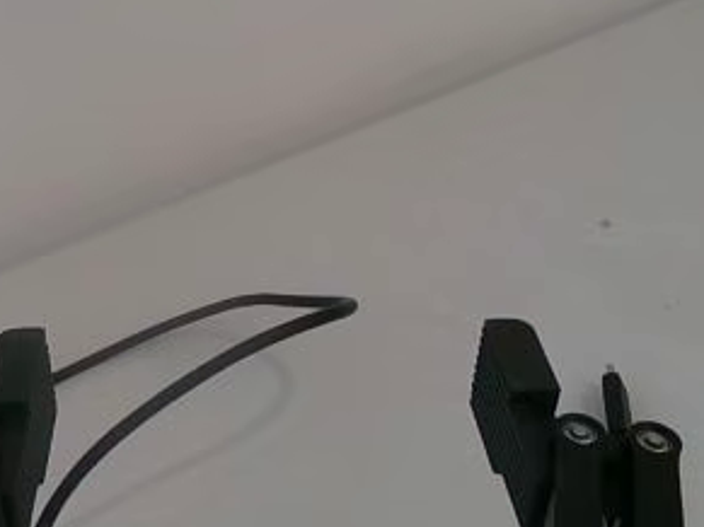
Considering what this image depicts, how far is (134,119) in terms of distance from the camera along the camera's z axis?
1.615 feet

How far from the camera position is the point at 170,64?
49.7cm

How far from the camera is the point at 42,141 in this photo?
0.470 metres

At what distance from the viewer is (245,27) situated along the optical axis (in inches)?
20.29

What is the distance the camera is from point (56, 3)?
46.1cm

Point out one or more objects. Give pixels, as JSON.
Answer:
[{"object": "cable", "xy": [214, 308]}]

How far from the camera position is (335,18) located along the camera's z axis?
1.779 feet

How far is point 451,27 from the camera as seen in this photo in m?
0.582

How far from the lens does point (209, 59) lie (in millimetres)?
508
